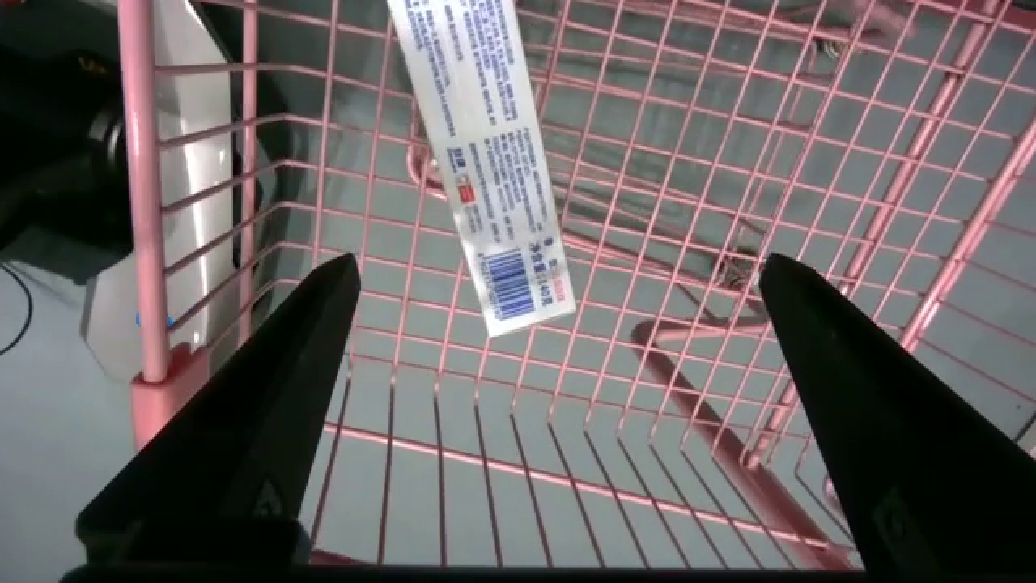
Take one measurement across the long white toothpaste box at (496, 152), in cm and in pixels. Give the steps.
Actual size: about 4.3 cm
Edges: (439, 169), (542, 140)
Apparent size = sqrt((542 - 439)^2 + (169 - 140)^2) = 107 px
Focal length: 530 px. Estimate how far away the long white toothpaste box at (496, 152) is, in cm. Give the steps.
Distance = focal length * actual size / apparent size = 530 * 4.3 / 107 = 21.3 cm
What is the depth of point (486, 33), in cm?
18.7
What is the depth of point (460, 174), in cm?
21.1
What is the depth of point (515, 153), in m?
0.21
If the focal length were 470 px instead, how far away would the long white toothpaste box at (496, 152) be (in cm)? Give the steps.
Distance = focal length * actual size / apparent size = 470 * 4.3 / 107 = 18.9 cm
